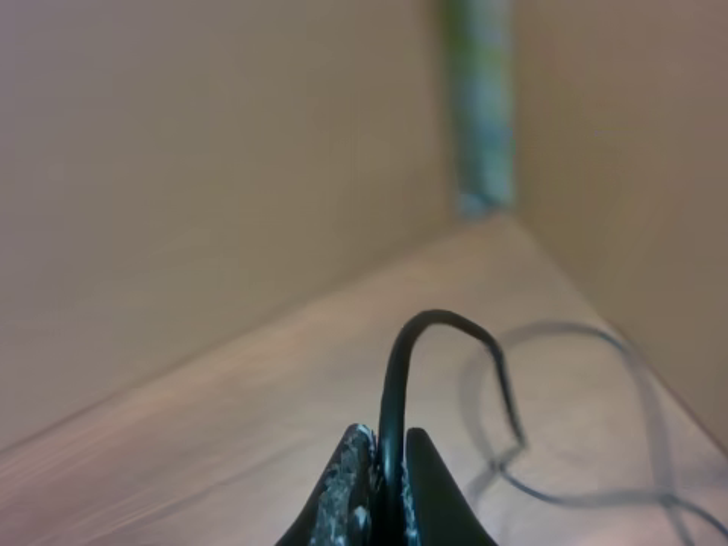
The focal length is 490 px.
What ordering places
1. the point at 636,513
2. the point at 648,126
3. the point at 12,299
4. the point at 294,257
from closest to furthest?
the point at 648,126 → the point at 636,513 → the point at 12,299 → the point at 294,257

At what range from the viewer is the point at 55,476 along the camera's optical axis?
0.597m

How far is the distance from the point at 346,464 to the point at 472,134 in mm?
530

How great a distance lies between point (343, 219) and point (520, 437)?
0.994ft

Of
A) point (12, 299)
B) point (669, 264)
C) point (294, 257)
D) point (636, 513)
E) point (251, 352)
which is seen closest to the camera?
point (669, 264)

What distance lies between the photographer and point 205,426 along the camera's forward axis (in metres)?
0.584

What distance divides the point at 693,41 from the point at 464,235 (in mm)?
391

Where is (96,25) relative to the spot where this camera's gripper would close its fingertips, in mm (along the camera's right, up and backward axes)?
(-192, 207, -258)

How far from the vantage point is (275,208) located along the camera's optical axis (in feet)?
1.723

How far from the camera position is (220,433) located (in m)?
0.575

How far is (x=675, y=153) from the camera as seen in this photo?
32.9 cm

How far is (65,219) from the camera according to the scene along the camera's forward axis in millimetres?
449

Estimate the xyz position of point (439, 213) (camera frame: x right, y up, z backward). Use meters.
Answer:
(0.097, 0.077, -0.626)

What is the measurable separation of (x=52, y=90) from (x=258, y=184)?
18.0 cm

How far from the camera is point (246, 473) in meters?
0.537

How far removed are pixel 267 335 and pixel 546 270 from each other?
0.358 m

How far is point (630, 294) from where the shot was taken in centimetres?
47.2

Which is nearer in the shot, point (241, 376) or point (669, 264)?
point (669, 264)

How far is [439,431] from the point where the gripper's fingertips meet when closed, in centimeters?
44.0

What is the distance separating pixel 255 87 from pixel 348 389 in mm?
331

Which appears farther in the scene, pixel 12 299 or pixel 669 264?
pixel 12 299

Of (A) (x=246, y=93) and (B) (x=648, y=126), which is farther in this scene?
(A) (x=246, y=93)

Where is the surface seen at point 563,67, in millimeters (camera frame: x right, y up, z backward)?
(173, 179, -413)

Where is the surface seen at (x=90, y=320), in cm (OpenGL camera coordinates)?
(-28.7, -5.0, -53.8)

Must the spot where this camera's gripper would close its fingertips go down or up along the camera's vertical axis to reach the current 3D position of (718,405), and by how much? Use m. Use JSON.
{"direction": "down", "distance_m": 0.083}

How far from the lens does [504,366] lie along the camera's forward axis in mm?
531

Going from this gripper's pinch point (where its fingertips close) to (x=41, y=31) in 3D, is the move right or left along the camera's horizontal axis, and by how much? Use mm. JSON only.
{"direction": "left", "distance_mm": 223}
